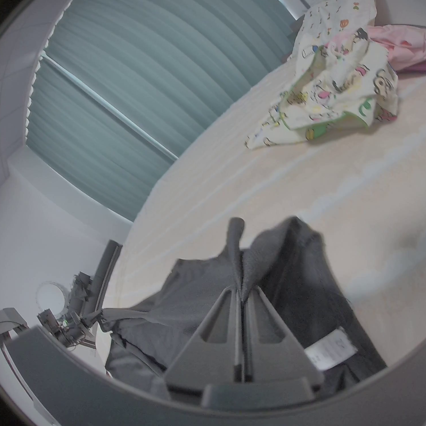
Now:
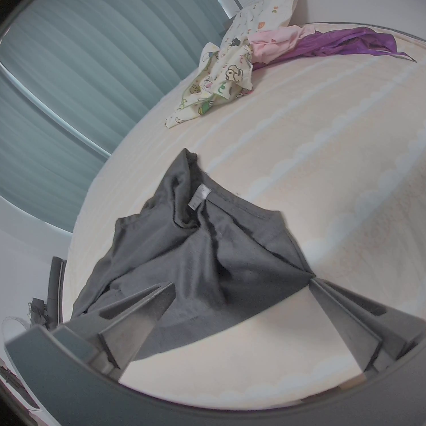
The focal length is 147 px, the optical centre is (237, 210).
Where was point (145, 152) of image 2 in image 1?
[215, 177]
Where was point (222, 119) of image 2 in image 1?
[364, 166]
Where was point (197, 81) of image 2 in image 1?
[296, 85]
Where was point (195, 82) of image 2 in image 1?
[294, 87]
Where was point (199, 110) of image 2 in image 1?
[308, 133]
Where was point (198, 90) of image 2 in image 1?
[300, 100]
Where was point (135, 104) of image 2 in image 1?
[202, 108]
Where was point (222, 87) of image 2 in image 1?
[366, 105]
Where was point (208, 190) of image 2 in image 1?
[352, 352]
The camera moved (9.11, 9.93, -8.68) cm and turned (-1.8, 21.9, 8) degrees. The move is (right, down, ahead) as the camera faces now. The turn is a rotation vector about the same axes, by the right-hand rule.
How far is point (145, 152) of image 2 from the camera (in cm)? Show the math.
In image 1: (215, 177)
Lens distortion: too large to triangulate
Estimated depth ≈ 37.2 cm
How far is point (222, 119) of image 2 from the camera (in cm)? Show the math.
In image 1: (364, 166)
Lens distortion: too large to triangulate
Estimated depth ≈ 23.2 cm
